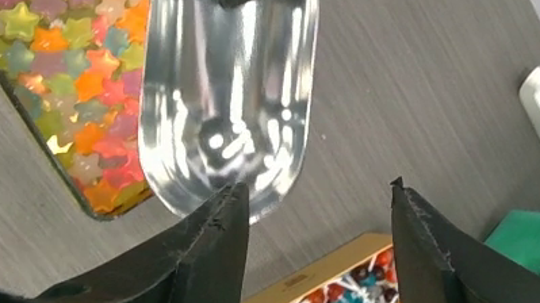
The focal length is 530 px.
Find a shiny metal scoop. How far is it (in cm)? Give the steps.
Pixel: (226, 89)
Edges: (145, 60), (312, 76)
Apparent size = √((312 − 145)² + (76 − 60)²) = 168 px
Actual size ≈ 5.8 cm
Distance = focal length × actual size / apparent size = 530 × 5.8 / 168 = 18.3 cm
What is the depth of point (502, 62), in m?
0.576
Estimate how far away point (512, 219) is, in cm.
51.0
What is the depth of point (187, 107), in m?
0.189
